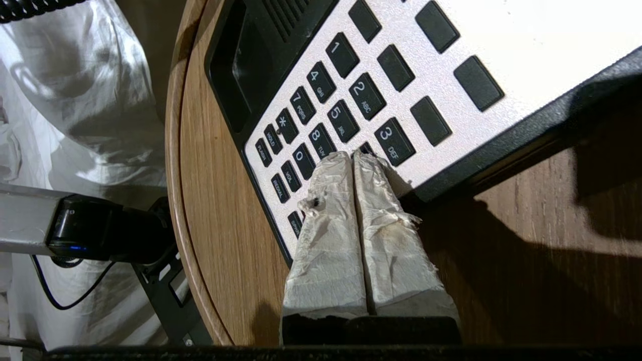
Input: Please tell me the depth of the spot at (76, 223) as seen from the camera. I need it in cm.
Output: 42.8
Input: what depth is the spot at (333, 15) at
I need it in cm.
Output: 12.5
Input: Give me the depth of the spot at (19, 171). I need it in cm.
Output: 100.2
